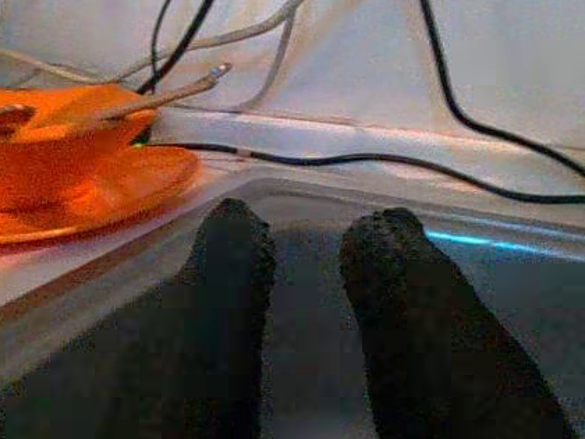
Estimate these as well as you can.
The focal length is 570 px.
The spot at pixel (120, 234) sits 31.7 centimetres from the camera.
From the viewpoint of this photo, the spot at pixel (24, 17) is 54.9 centimetres away.
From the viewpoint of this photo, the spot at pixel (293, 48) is 44.7 centimetres away.
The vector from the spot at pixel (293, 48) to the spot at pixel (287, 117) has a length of 6.0 centimetres.
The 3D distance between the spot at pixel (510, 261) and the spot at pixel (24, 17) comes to 51.0 centimetres.
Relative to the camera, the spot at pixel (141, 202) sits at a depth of 33.2 centimetres.
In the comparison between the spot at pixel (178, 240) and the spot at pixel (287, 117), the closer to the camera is the spot at pixel (178, 240).
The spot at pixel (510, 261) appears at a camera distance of 33.7 centimetres.
